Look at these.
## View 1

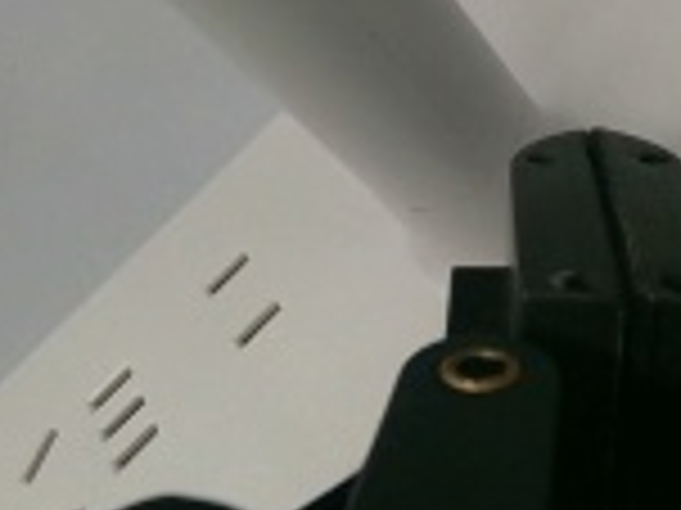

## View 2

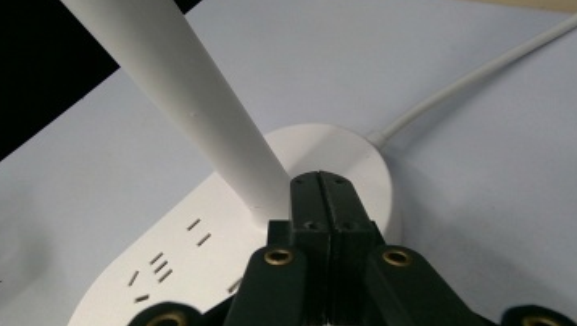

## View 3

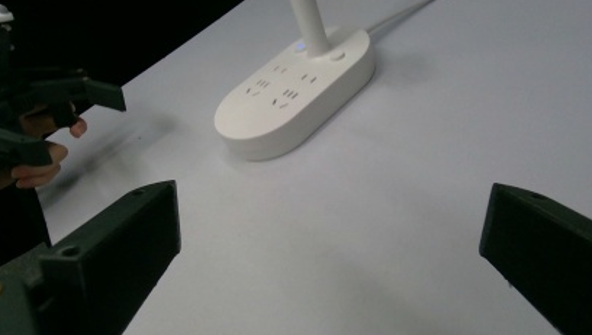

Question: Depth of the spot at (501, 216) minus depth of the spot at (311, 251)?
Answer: about -0.129 m

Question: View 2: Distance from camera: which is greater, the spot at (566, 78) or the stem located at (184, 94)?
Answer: the spot at (566, 78)

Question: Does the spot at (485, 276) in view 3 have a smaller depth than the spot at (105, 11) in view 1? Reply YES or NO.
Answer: YES

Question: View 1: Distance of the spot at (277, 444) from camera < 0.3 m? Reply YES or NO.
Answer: YES

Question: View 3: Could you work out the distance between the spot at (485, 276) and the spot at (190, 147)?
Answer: about 0.287 m

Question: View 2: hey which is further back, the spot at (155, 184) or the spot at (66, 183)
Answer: the spot at (66, 183)

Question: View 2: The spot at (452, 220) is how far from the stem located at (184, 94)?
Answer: about 0.126 m

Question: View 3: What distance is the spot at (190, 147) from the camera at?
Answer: about 0.340 m

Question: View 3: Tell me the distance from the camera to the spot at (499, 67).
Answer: about 0.258 m

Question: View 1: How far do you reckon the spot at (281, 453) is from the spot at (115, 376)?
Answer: about 0.038 m

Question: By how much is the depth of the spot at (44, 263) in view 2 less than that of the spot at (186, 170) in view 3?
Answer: 0.069 m

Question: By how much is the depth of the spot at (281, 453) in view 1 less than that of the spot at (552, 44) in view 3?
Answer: 0.124 m

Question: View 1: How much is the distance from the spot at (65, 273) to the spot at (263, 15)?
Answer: about 0.152 m

